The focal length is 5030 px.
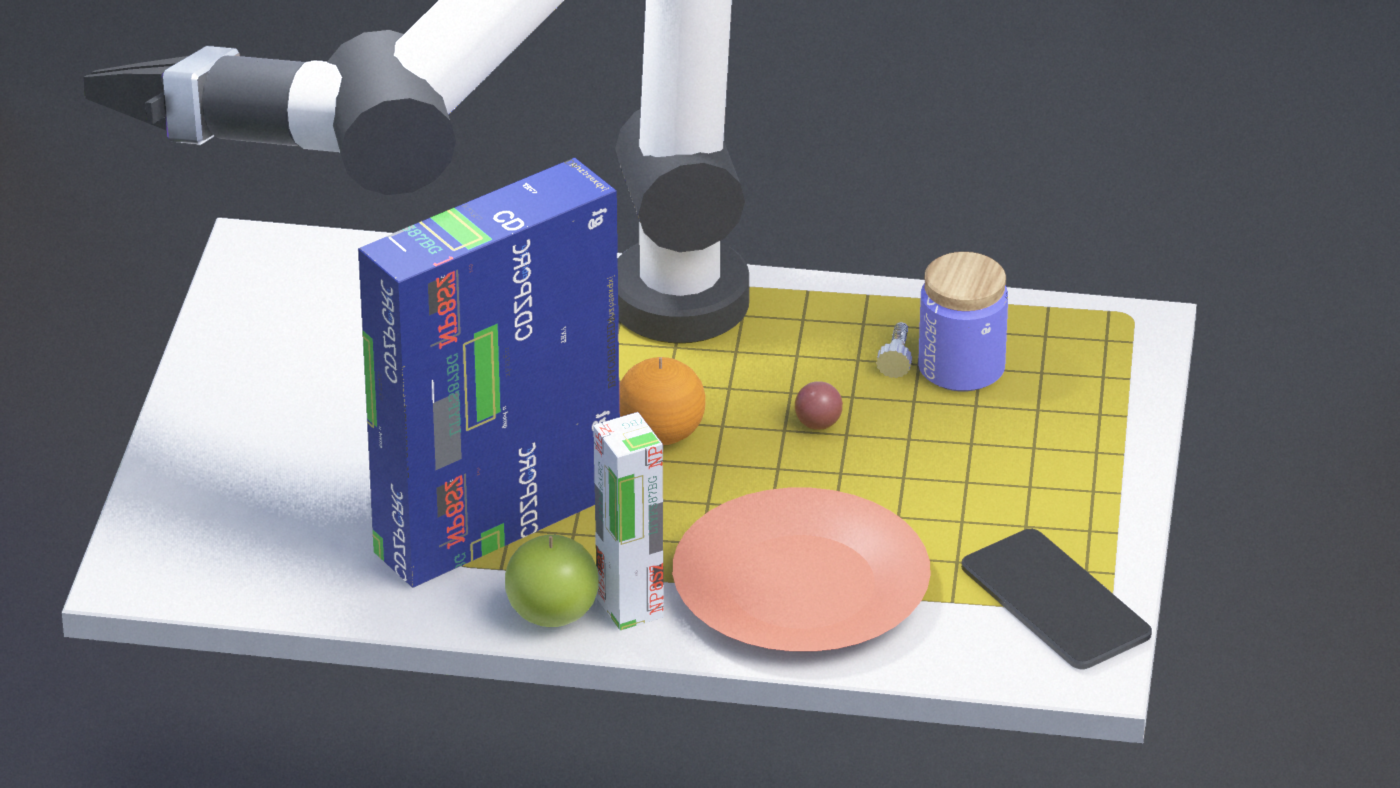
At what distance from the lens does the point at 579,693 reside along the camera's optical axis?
194.95 inches

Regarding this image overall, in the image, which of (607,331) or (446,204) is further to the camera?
(446,204)

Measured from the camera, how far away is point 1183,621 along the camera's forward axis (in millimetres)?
5038

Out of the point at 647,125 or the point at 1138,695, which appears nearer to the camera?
the point at 1138,695

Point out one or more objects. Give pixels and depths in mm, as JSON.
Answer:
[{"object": "plate", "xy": [801, 569], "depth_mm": 3991}, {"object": "box", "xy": [489, 368], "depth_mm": 3905}]

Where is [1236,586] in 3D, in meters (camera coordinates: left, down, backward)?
(-0.542, 0.194, -5.082)

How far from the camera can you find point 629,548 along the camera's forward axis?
3893mm

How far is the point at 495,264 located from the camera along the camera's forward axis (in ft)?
12.633

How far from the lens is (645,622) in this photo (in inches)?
155.33

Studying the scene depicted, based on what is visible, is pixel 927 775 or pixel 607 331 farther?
pixel 927 775

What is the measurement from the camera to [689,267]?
13.826 ft

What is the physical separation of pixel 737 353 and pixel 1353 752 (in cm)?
97.0

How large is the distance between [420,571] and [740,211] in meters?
0.435

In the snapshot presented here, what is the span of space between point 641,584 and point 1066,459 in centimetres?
40.5

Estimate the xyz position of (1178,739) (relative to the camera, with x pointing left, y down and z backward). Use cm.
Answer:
(-46.6, 33.6, -489.6)

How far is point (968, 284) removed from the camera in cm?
413.4

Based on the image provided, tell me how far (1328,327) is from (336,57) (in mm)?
1800

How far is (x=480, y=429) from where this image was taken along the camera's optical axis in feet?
12.905
